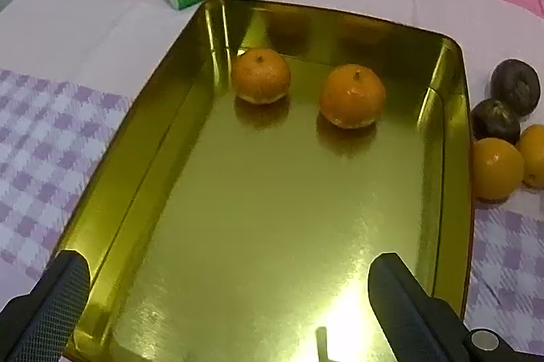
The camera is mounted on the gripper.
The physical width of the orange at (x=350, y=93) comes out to 39 millimeters.
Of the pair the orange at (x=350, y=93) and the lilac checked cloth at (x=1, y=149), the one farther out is the lilac checked cloth.
